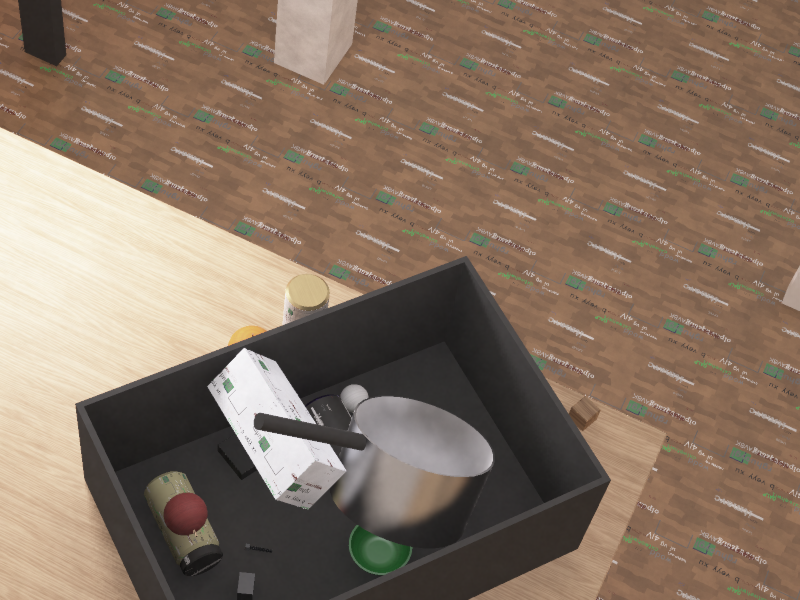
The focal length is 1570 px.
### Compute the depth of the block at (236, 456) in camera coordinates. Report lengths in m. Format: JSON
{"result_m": 2.3}

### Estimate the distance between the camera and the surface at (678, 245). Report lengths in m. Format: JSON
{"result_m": 3.8}

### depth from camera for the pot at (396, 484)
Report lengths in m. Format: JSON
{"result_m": 2.0}

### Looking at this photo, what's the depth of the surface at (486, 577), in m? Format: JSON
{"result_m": 2.2}

